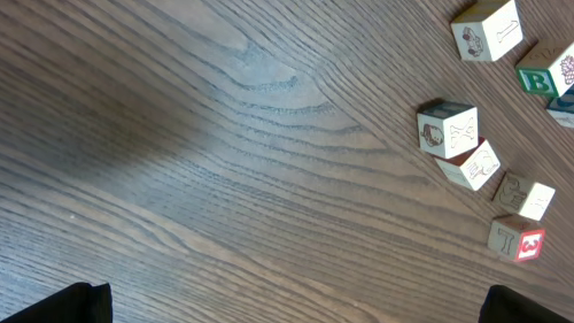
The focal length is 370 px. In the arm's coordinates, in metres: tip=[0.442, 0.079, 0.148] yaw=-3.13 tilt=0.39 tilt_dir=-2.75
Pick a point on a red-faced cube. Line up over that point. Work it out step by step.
Red-faced cube: pixel (516, 233)
Where the gripper would land: (192, 155)
Error right in the picture ≈ 0.273 m
Error up in the picture ≈ -0.088 m
Picture right, in the arm's axes = (cos(yaw), sin(yaw)) = (cos(-3.13), sin(-3.13)) = (-1.000, -0.012)
Picture up, in the arm's axes = (-sin(yaw), cos(yaw)) = (0.012, -1.000)
Move = error right * picture right + error up * picture up = 0.273 * (-1.000, -0.012) + (-0.088) * (0.012, -1.000) = (-0.274, 0.085) m
Goal = tip + move = (0.442, 0.079) + (-0.274, 0.085) = (0.168, 0.164) m
Length of the move = sqrt((-0.274)^2 + 0.085^2) = 0.287 m
Lined up to begin with (within 0.02 m)? 0.287 >= 0.02, so no
